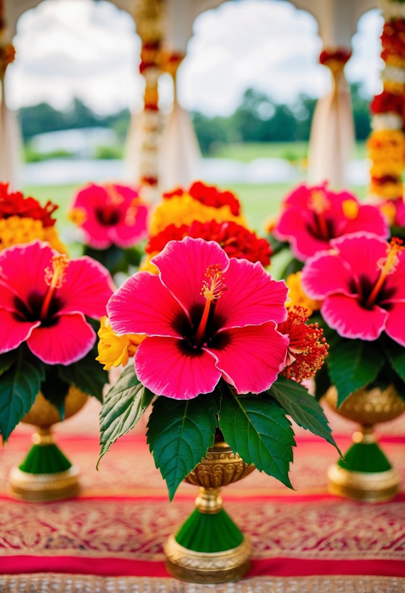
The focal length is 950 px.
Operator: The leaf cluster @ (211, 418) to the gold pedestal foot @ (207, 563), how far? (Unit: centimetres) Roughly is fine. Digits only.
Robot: 16
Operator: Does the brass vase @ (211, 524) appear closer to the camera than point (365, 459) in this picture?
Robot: Yep
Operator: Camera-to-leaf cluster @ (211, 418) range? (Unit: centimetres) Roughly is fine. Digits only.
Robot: 72
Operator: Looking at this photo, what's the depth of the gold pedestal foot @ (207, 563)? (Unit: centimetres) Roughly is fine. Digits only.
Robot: 81
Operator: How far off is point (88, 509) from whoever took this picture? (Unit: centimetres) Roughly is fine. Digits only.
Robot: 94
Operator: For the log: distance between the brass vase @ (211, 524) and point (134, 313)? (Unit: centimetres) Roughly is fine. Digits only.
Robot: 22
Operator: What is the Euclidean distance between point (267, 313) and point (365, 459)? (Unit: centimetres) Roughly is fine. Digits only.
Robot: 33
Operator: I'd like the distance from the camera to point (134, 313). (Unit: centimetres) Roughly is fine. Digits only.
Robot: 73
